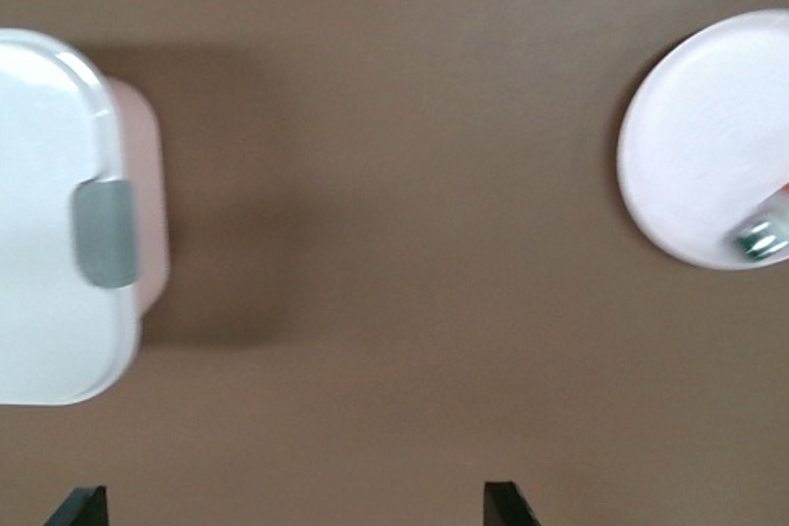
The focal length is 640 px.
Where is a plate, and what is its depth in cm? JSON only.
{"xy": [750, 109], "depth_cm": 46.9}
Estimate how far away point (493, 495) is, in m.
0.143
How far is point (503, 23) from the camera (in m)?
0.476
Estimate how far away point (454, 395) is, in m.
0.553
